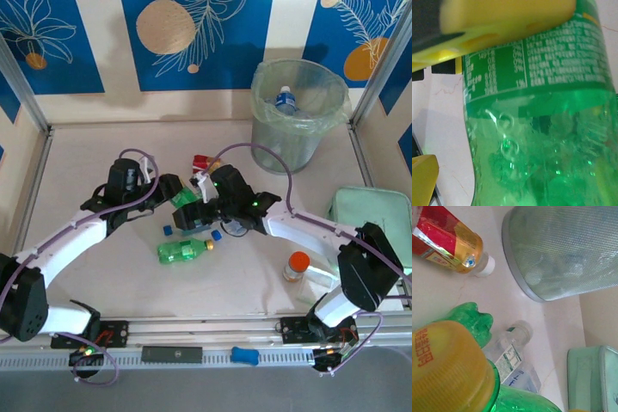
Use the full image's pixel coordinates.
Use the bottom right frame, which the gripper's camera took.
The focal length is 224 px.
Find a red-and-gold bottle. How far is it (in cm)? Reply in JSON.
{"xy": [441, 239], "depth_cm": 24.7}
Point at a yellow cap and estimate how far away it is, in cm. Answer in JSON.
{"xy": [432, 378], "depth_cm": 5.1}
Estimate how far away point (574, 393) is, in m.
0.521
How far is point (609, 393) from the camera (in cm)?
50.5
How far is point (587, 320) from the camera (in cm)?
73.7
